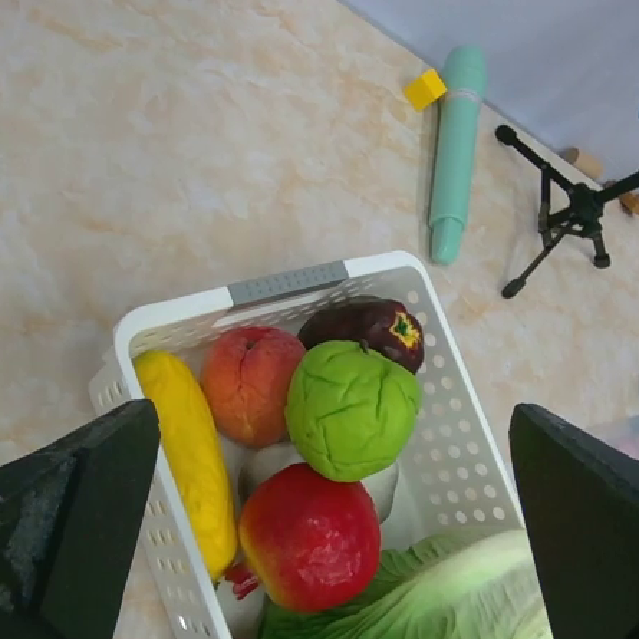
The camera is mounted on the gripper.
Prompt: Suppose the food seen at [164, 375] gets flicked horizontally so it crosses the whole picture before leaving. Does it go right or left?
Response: right

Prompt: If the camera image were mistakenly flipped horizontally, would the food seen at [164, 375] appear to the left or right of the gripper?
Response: right

